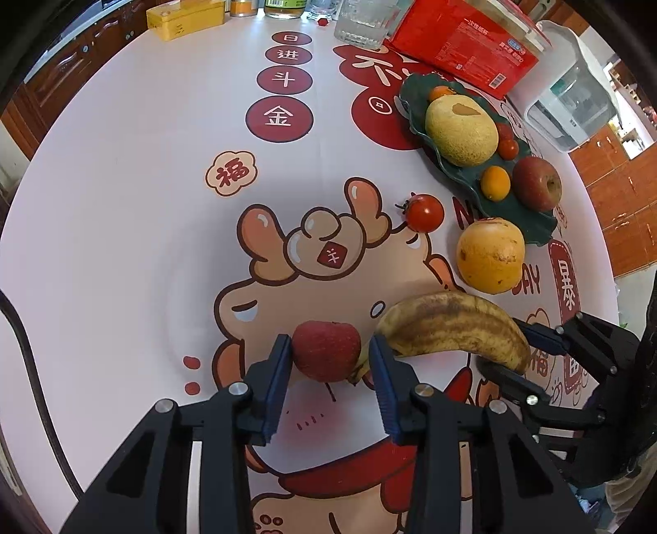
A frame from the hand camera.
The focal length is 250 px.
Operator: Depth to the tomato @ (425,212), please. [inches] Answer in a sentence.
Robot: The tomato @ (425,212) is at a depth of 6.0 in.
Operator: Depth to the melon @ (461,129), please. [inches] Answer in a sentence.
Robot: The melon @ (461,129) is at a depth of 6.1 in.
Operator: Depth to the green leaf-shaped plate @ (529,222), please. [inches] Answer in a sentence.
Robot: The green leaf-shaped plate @ (529,222) is at a depth of 8.3 in.
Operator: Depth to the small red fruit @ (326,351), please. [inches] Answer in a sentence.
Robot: The small red fruit @ (326,351) is at a depth of 4.2 in.
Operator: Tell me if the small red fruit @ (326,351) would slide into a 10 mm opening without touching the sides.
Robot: nope
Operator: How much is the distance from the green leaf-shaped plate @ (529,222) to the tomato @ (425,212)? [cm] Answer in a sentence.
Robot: The green leaf-shaped plate @ (529,222) and the tomato @ (425,212) sit about 17.4 cm from each other.
